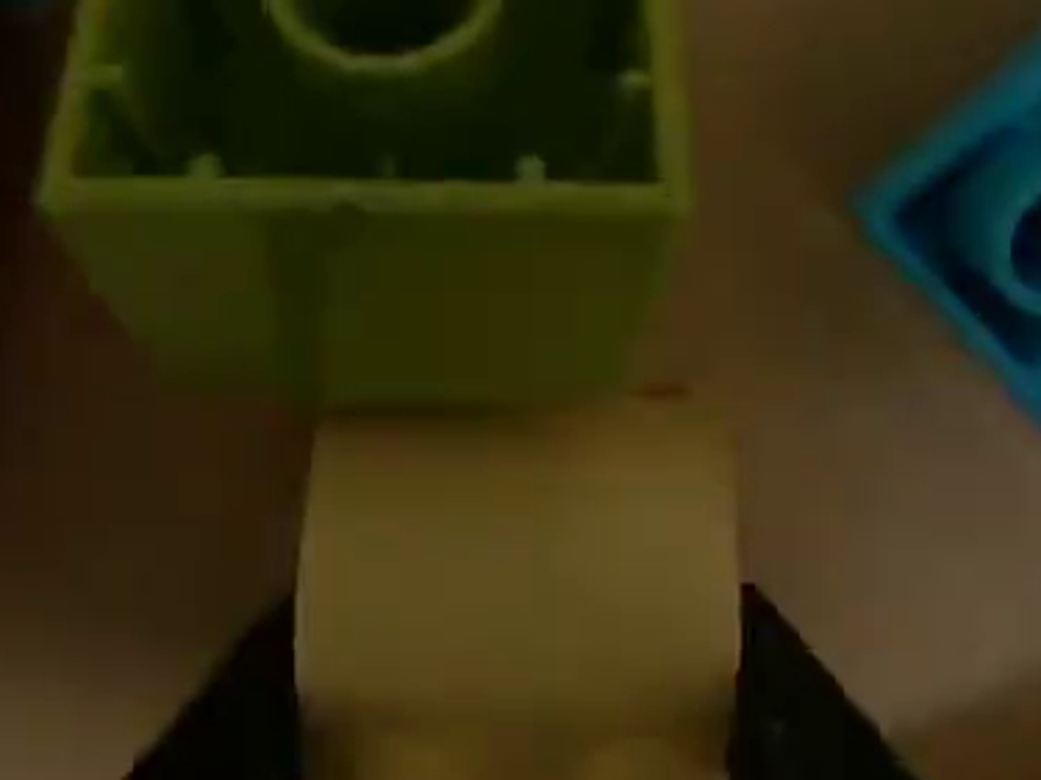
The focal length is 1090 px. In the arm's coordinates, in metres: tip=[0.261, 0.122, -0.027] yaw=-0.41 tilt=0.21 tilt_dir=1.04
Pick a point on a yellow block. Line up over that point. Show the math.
Yellow block: at (517, 556)
Where the gripper would land: (517, 653)
Offset right in the image: about 0.001 m
Offset up in the image: about 0.019 m
Image right, in the arm's axes = (cos(yaw), sin(yaw)) = (cos(-0.41), sin(-0.41)) = (0.917, -0.399)
Image up, in the arm's axes = (-sin(yaw), cos(yaw)) = (0.399, 0.917)
Move = offset right * image right + offset up * image up = 0.001 * (0.917, -0.399) + 0.019 * (0.399, 0.917) = (0.008, 0.017) m
Target = tip + move = (0.261, 0.122) + (0.008, 0.017) = (0.269, 0.139) m
Distance to move = sqrt(0.008^2 + 0.017^2) = 0.019 m
Lined up already (within 0.02 m)? 0.019 < 0.02, so yes
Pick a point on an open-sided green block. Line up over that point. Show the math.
Open-sided green block: at (365, 253)
Where the gripper would land: (517, 653)
Offset right in the image: about -0.008 m
Offset up in the image: about 0.043 m
Image right, in the arm's axes = (cos(yaw), sin(yaw)) = (cos(-0.41), sin(-0.41)) = (0.917, -0.399)
Image up, in the arm's axes = (-sin(yaw), cos(yaw)) = (0.399, 0.917)
Move = offset right * image right + offset up * image up = -0.008 * (0.917, -0.399) + 0.043 * (0.399, 0.917) = (0.010, 0.043) m
Target = tip + move = (0.261, 0.122) + (0.010, 0.043) = (0.271, 0.165) m
Distance to move = sqrt(0.010^2 + 0.043^2) = 0.044 m
Lined up already (within 0.02 m)? 0.044 >= 0.02, so no
